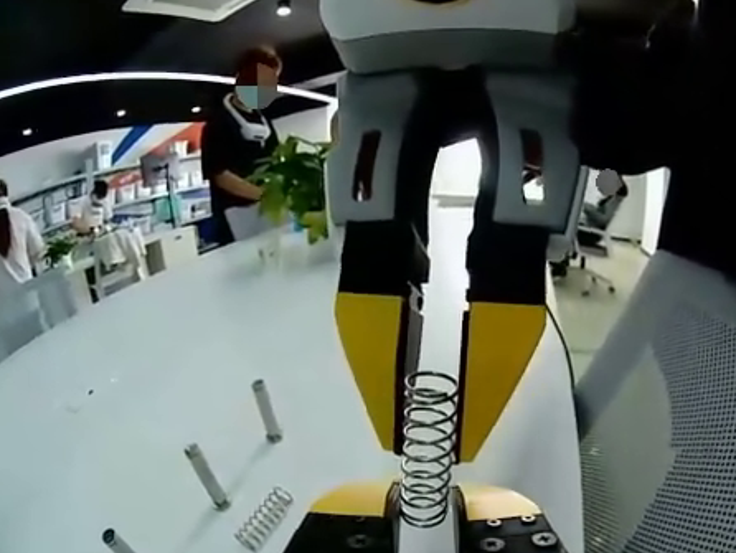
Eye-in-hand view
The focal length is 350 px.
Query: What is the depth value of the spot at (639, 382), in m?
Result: 0.193 m
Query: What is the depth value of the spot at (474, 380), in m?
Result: 0.082 m
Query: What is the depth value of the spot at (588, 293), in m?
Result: 2.624 m
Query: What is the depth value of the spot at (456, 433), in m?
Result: 0.083 m
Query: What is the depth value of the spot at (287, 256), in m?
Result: 0.975 m
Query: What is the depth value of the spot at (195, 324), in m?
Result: 0.555 m
